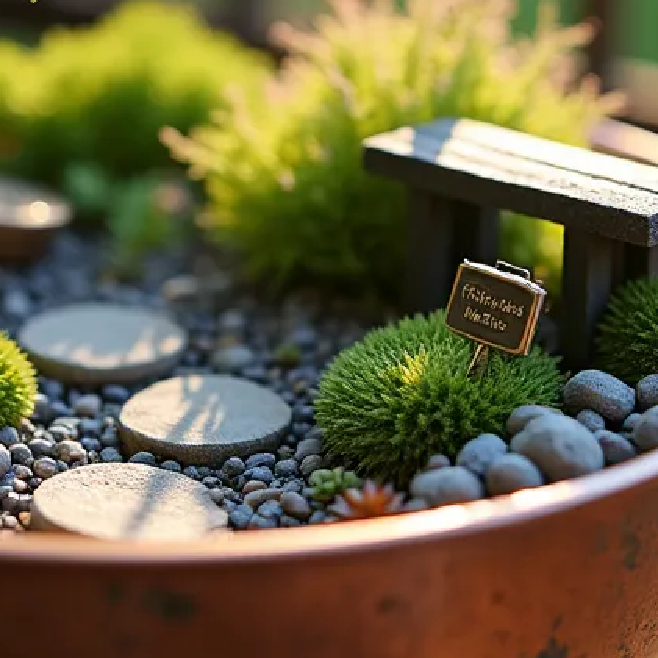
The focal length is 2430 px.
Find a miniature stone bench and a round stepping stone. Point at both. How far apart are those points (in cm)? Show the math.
Miniature stone bench: at (547, 191), depth ≈ 65.7 cm
Round stepping stone: at (125, 504), depth ≈ 61.4 cm
Gap across the image ≈ 13.9 cm
Depth gap = 65.7 - 61.4 = 4.3 cm
Distance = √(gap across the image² + depth gap²) = √(13.9² + 4.3²) = 14.5 cm
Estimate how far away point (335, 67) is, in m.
0.765
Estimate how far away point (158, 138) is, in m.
0.857
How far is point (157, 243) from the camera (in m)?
0.817
